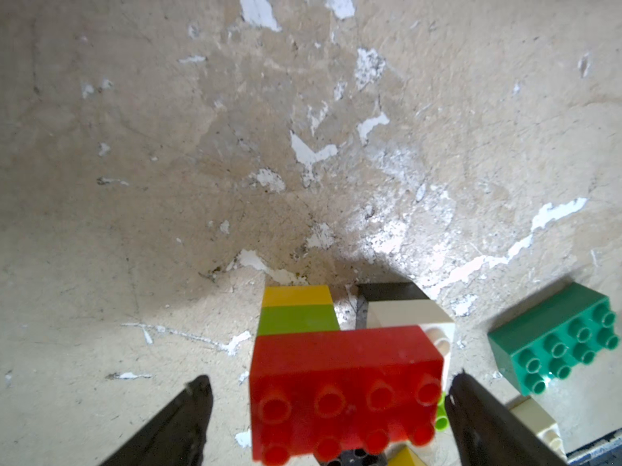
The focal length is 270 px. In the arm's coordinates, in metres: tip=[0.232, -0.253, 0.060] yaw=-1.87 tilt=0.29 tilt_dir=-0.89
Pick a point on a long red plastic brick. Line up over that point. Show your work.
Long red plastic brick: pixel (347, 369)
Going straight down, the gripper lands at: (337, 390)
Gap right in the picture ~ 0.001 m
Gap up in the picture ~ 0.016 m
Picture right, in the arm's axes = (cos(yaw), sin(yaw)) = (cos(-1.87), sin(-1.87)) = (-0.295, -0.956)
Picture up, in the arm's axes = (-sin(yaw), cos(yaw)) = (0.956, -0.295)
Move = gap right * picture right + gap up * picture up = 0.001 * (-0.295, -0.956) + 0.016 * (0.956, -0.295) = (0.015, -0.006) m
Goal = tip + move = (0.232, -0.253) + (0.015, -0.006) = (0.247, -0.259) m
Length of the move = sqrt(0.015**2 + (-0.006)**2) = 0.016 m
Already lined up (within 0.02 m)? 0.016 < 0.02, so yes
